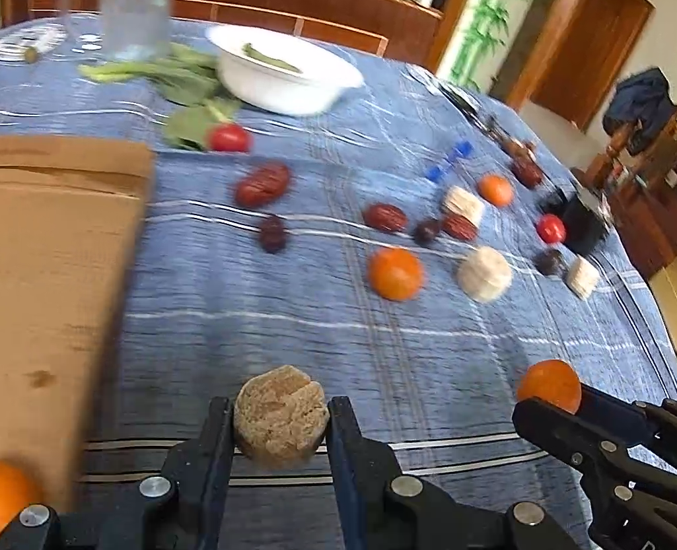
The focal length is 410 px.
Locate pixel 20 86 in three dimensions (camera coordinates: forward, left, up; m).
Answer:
(0.293, 0.320, 0.209)

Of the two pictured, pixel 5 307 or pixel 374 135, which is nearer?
pixel 5 307

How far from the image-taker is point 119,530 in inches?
2.09

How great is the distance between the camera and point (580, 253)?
14.78 inches

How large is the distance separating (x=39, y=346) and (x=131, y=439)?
6.7 centimetres

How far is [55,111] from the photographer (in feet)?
0.903

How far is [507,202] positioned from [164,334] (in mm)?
335

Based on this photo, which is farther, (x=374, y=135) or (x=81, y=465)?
(x=374, y=135)

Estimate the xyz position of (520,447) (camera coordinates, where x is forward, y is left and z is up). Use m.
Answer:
(0.209, -0.112, -0.099)

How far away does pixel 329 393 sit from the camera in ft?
0.638

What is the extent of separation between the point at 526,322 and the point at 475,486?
14.1cm

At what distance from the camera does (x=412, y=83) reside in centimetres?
53.2

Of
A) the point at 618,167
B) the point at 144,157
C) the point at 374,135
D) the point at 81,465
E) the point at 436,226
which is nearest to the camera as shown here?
the point at 81,465

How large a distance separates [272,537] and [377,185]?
0.261 metres

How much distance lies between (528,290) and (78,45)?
0.568 m

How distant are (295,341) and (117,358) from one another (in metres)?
0.091

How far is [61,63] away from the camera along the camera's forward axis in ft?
1.109

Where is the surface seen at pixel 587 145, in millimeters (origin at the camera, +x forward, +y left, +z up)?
(3843, -2879, 1491)

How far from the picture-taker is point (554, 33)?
2.556 ft

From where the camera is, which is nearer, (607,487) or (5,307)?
(607,487)

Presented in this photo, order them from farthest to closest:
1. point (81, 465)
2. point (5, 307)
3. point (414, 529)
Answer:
point (5, 307) → point (81, 465) → point (414, 529)

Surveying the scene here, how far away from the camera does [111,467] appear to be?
135 millimetres

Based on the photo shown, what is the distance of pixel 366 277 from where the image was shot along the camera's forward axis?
256 mm
